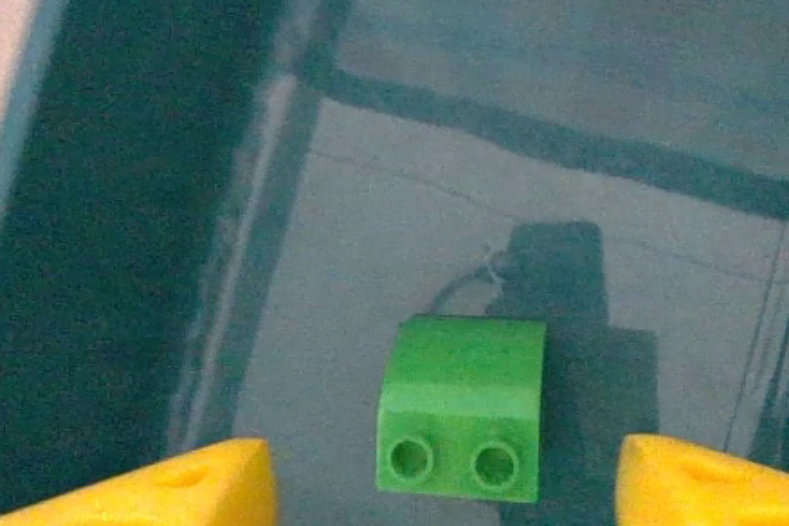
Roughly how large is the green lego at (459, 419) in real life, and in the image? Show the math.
Real span ≈ 3.8 cm
Edge pixels: (456, 497), (463, 317)
Apparent span = √((463 - 456)² + (497 - 317)²) = 180 px
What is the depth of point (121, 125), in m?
0.14
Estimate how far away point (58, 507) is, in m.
0.07
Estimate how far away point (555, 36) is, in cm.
16.5
